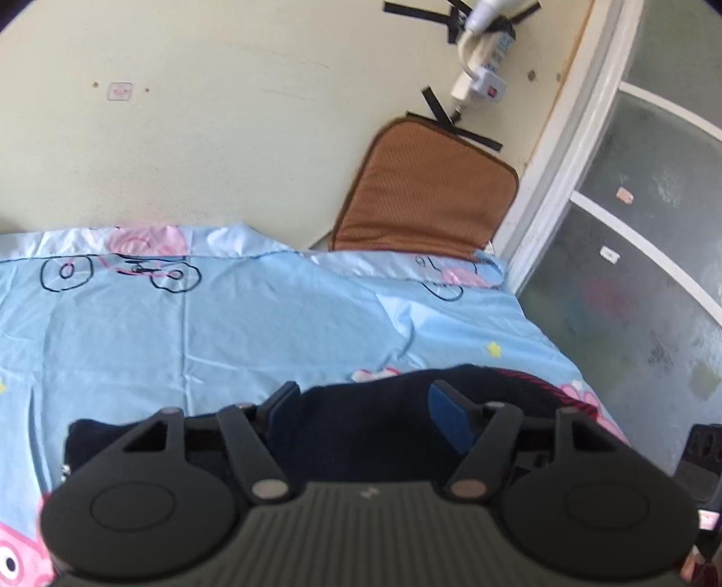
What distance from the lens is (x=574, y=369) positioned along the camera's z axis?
0.477 meters

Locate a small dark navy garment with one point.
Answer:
(361, 434)

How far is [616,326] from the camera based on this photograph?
496mm

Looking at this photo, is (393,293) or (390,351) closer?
(390,351)

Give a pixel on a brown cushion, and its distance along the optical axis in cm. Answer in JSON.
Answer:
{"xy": [424, 194], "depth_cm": 53.7}

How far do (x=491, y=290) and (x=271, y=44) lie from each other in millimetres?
525

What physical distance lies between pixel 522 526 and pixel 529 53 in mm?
702

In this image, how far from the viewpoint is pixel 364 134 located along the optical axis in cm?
44.9

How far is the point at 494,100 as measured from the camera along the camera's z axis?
0.425m

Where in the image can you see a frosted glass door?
(654, 226)

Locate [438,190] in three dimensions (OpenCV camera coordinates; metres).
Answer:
(0.117, -0.203, 0.542)

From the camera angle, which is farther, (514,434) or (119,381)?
(119,381)

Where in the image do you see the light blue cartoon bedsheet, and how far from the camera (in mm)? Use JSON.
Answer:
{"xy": [226, 325], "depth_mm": 324}

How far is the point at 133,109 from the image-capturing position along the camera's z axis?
11.16 inches

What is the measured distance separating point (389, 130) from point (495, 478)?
0.484m

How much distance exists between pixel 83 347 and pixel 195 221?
0.258 metres

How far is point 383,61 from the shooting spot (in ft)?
1.250

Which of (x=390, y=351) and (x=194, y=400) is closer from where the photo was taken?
(x=194, y=400)

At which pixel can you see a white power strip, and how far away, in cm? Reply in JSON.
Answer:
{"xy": [488, 59], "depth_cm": 38.7}

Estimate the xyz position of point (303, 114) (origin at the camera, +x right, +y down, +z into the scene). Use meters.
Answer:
(-0.090, -0.264, 0.394)

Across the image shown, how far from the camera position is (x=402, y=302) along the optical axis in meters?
0.432

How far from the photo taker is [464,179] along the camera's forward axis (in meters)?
0.552
